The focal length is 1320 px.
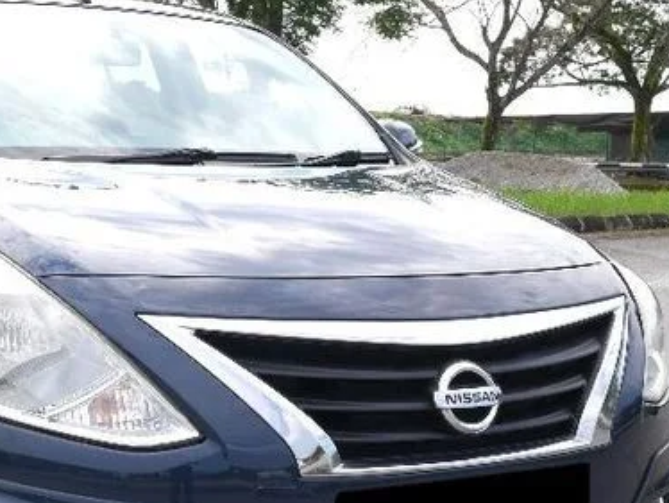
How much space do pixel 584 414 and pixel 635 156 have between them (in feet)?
126

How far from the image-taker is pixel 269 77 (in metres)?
4.07

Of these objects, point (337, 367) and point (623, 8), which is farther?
point (623, 8)

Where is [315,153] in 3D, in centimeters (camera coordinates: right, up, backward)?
(-5, 27, -369)

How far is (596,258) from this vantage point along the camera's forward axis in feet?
9.90

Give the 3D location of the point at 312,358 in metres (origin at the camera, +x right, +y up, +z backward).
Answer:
(-0.04, -0.19, -2.31)

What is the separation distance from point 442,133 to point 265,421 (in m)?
45.0

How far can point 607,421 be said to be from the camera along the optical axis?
103 inches

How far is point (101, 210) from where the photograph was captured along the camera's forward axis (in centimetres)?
269

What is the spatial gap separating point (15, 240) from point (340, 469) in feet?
2.51

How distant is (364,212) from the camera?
295 cm

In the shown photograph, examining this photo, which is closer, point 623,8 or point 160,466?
point 160,466

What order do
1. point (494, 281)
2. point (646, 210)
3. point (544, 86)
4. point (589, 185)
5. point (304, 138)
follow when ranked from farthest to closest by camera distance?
point (544, 86) → point (589, 185) → point (646, 210) → point (304, 138) → point (494, 281)

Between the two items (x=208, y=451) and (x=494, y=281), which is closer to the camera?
(x=208, y=451)

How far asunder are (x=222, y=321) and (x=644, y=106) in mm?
38927

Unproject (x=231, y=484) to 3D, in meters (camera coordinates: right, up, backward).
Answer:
(-0.17, -0.39, -2.21)

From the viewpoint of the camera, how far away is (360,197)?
10.2ft

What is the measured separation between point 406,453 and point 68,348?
62 centimetres

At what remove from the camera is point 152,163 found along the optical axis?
3228 mm

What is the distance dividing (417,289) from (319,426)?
0.38 metres

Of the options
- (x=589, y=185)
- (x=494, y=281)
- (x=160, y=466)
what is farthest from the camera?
(x=589, y=185)

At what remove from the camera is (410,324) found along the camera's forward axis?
7.86 feet

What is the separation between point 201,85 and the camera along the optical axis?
384 cm
